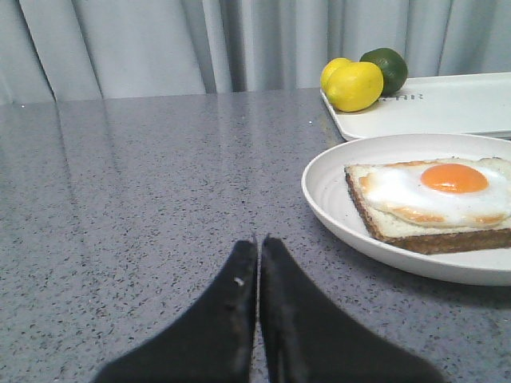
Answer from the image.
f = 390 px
**Question:** If a function returns true when its first argument is nearer the camera, does `check(the egg at column 437, row 195, the lemon at column 354, row 87)` return true?
**Answer:** yes

**Question:** If the shallow white dish at column 487, row 267 were knocked straight sideways toward the farther of the photo's left and right edges, which edge would it head for, left or right?
**Answer:** left

**Question:** Which image direction, right or left, takes a centred tool away from the egg at column 437, row 195?
**Answer:** left

**Question:** Facing the same way as the lens, would the brown-crusted bread slice at column 389, row 229 be off to your right or left?
**Answer:** right

